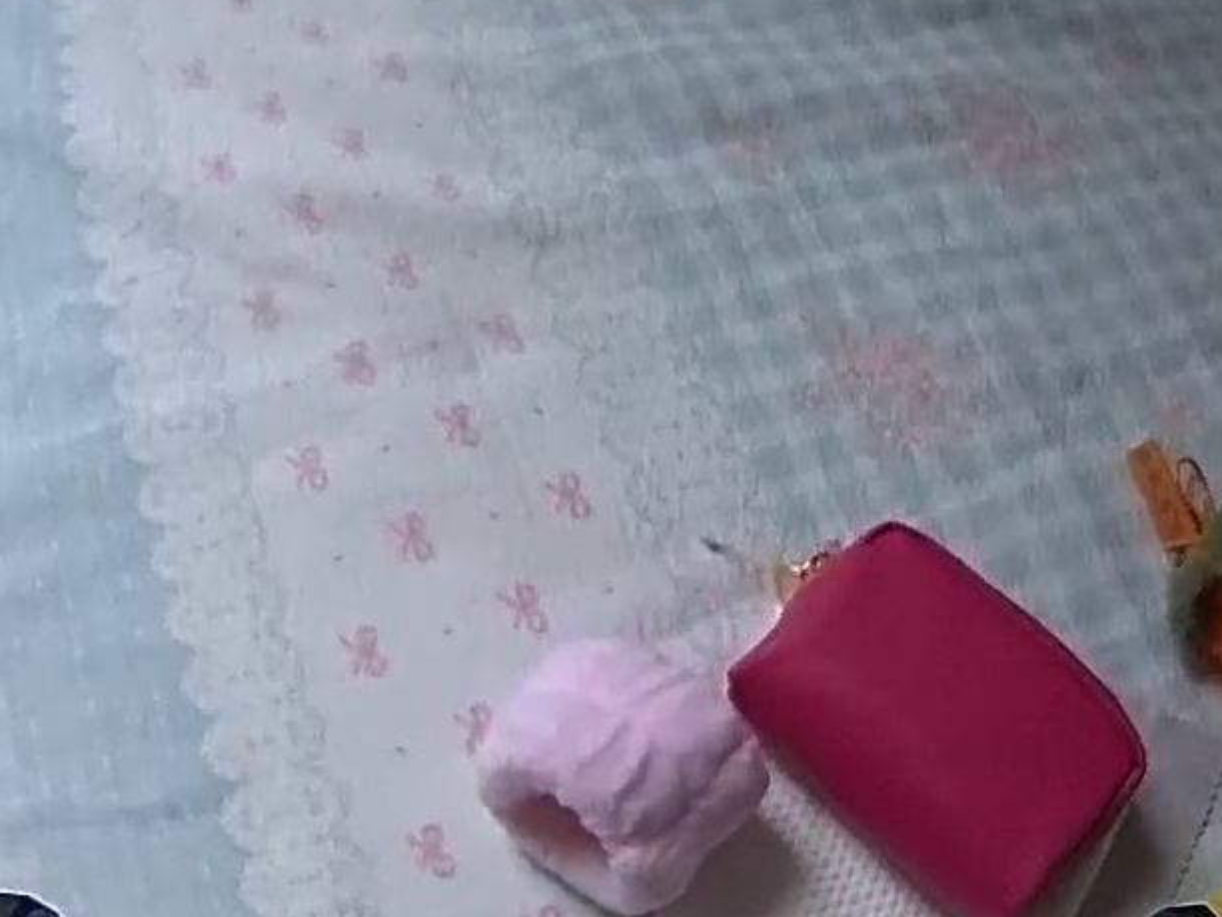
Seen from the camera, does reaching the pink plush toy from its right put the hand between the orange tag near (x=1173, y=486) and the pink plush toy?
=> yes
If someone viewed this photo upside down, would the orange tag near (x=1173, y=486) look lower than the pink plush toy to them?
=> yes
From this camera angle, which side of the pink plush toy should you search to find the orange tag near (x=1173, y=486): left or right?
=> right
